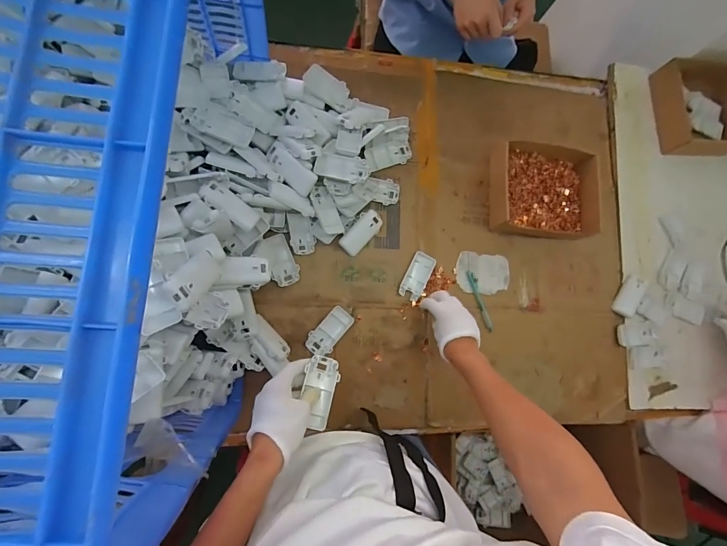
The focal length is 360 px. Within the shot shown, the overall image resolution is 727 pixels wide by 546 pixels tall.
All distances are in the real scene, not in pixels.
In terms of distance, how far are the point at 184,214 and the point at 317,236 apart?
0.745ft

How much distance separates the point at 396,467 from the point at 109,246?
39.3cm

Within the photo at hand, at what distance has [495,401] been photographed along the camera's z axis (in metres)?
0.45

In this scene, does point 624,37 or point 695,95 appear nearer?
point 695,95

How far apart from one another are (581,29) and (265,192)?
4.023 ft

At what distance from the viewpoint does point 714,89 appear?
81.8 centimetres

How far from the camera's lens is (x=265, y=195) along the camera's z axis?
23.18 inches

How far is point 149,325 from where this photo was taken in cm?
41.2

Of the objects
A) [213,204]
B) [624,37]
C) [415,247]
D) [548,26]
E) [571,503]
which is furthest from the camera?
[548,26]

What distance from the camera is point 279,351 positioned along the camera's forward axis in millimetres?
618

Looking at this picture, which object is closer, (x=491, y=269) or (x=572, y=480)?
(x=572, y=480)

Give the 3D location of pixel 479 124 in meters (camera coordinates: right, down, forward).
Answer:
(0.271, -0.346, 0.833)

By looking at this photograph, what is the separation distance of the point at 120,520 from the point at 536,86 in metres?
0.98

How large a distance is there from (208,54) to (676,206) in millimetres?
1005

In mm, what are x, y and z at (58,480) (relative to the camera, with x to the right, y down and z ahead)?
(-167, 114, 196)

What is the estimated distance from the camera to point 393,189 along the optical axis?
71.1 cm

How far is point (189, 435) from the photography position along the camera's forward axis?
445 mm

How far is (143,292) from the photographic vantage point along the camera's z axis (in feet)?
0.70

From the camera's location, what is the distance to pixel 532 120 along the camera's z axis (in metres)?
0.82

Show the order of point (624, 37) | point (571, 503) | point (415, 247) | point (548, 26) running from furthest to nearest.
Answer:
point (548, 26), point (624, 37), point (415, 247), point (571, 503)

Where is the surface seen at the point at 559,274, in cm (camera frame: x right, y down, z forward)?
(41.2, 0.4, 75.1)

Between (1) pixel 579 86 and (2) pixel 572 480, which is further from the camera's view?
(1) pixel 579 86

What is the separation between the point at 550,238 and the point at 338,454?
59.0 cm
